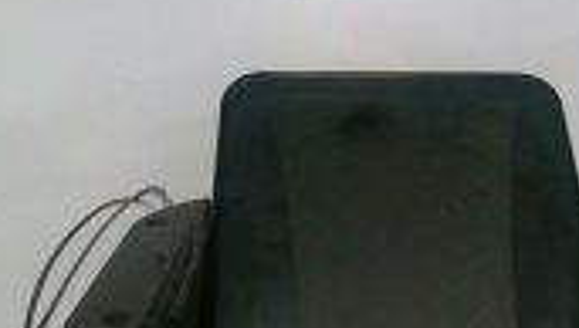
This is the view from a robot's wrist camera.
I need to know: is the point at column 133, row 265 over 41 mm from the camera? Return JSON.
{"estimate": true}
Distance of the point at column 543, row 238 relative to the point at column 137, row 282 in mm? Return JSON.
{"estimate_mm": 48}
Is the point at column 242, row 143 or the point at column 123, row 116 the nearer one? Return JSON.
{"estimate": "point at column 242, row 143"}
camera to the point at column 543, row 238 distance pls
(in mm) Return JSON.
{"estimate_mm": 88}
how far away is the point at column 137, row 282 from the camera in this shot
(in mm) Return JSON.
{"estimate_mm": 76}
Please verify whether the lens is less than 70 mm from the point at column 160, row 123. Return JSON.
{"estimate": false}
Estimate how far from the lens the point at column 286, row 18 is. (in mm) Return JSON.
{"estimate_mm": 160}
